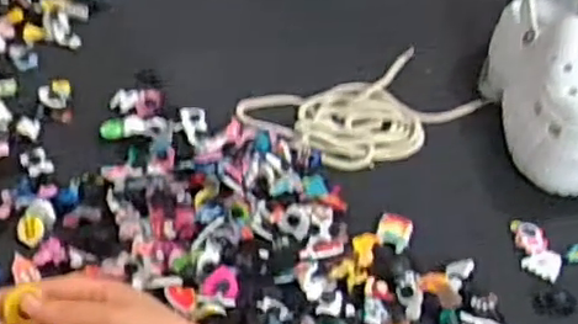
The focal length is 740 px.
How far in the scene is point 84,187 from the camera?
655 mm

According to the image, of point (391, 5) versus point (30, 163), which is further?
point (391, 5)

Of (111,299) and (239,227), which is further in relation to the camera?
(239,227)

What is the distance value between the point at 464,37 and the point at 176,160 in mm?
371

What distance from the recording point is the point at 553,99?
65.0 cm

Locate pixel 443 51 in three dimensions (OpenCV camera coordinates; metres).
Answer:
(0.180, -0.129, 0.860)

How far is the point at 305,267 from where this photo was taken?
580 millimetres

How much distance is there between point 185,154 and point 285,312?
0.633 feet

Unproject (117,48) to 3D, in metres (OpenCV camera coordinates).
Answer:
(-0.187, -0.124, 0.833)

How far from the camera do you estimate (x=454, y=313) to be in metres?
0.550

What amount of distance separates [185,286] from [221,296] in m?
0.045

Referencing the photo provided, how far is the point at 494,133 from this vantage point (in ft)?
2.346

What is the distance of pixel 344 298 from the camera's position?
57.3 cm

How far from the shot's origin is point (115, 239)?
0.619 metres

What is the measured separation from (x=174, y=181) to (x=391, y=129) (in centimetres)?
22.0

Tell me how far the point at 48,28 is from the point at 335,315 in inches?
19.36

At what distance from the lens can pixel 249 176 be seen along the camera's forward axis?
66.3cm

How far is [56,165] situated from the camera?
0.682 metres

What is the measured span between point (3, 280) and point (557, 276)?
0.436 meters

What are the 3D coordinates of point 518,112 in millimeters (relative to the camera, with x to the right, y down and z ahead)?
(219, -47, 698)

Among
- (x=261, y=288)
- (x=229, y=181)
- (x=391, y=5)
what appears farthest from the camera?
(x=391, y=5)

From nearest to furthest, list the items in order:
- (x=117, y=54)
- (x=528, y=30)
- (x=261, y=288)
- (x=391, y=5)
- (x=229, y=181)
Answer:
1. (x=261, y=288)
2. (x=229, y=181)
3. (x=528, y=30)
4. (x=117, y=54)
5. (x=391, y=5)

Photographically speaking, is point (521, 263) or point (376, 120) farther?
point (376, 120)
